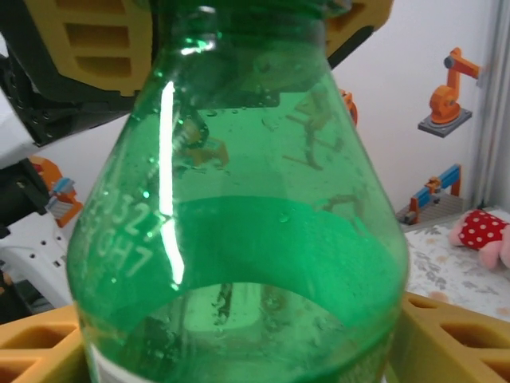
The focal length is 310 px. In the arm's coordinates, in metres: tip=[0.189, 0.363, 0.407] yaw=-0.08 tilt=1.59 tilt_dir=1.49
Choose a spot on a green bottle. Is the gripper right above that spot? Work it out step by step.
Green bottle: at (237, 255)
Where the gripper would land: (257, 305)
Offset right in the picture ≈ 0.003 m
Offset up in the picture ≈ -0.026 m (as if seen from straight overhead; perspective puts the point's pixel above the landing spot)
Picture right, in the arm's axes = (cos(yaw), sin(yaw)) = (cos(-0.08), sin(-0.08)) = (0.997, -0.080)
Picture up, in the arm's axes = (-sin(yaw), cos(yaw)) = (0.080, 0.997)
Move = offset right × picture right + offset up × picture up = 0.003 × (0.997, -0.080) + (-0.026) × (0.080, 0.997) = (0.001, -0.026) m
Goal = tip + move = (0.189, 0.363) + (0.001, -0.026) = (0.190, 0.337) m
Distance to move = √(0.001² + (-0.026)²) = 0.026 m
Lined up (within 0.02 m)? 0.026 ≥ 0.02, so no
